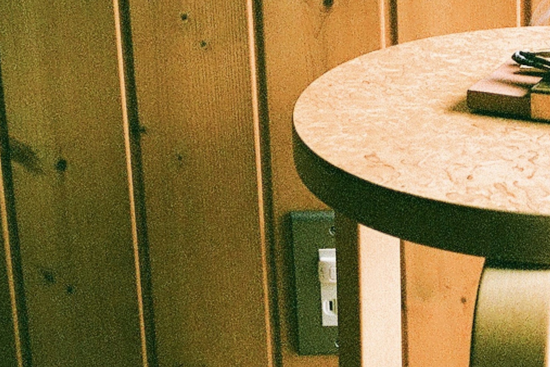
Q1. For this image, determine the depth of the light switch plate at (x=310, y=280).
A1. approx. 120.6cm

Q2. How much deeper does pixel (x=53, y=19) sit in the image than pixel (x=534, y=245)?
A2. approx. 39.7cm

Q3. How far from the camera would you say pixel (x=351, y=20) is?
A3. approx. 117.6cm

Q4. Judging from the image, how far is the light switch plate at (x=310, y=280) from pixel (x=351, y=20)?
A4. approx. 22.8cm

Q5. How far from pixel (x=109, y=349) is pixel (x=53, y=19)?
A5. approx. 29.6cm

Q6. Is the gap between the camera and pixel (x=109, y=349) smaller than 52cm?
A6. no

